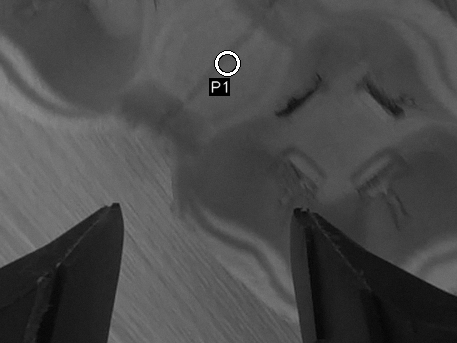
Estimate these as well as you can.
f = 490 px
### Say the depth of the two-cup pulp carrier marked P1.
14.3 cm

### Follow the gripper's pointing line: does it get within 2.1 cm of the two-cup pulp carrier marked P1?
no

